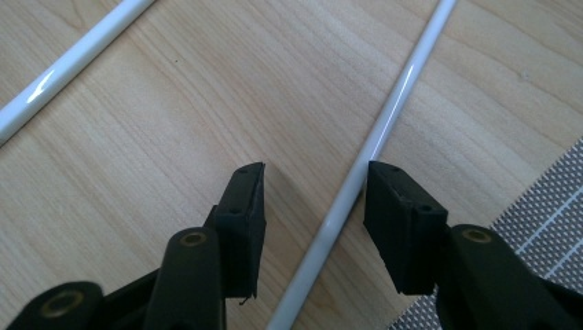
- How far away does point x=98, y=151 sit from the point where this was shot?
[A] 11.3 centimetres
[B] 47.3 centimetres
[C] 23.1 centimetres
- [A]
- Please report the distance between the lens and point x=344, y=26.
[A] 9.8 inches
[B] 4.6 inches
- [B]
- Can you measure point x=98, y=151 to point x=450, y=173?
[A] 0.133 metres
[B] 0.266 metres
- [A]
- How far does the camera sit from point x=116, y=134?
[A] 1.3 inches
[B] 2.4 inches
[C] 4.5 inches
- [C]
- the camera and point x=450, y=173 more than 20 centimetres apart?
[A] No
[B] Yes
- [A]
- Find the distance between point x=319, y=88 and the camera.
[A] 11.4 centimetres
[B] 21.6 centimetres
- [A]
